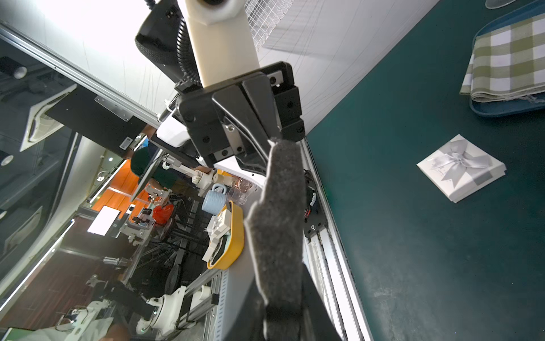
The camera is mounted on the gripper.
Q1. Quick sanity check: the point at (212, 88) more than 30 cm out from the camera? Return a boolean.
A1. false

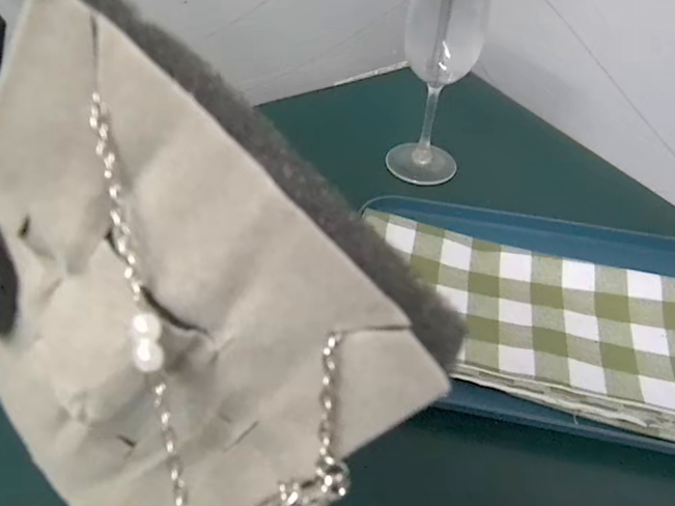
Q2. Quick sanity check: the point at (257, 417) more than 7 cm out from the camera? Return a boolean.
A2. true

